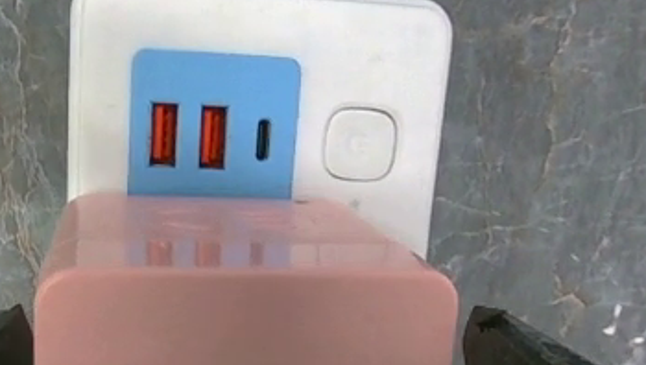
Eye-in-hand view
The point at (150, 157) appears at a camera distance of 15.9 centimeters.
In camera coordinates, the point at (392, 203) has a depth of 17.3 centimeters.
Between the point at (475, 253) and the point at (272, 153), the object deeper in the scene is the point at (475, 253).
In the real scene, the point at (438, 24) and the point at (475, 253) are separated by 7.0 centimeters, point to point.
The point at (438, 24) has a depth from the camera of 16.9 centimeters.
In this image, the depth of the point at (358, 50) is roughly 16.6 centimeters.
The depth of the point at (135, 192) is 15.8 centimeters.
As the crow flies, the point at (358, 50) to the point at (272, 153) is 2.7 centimeters.
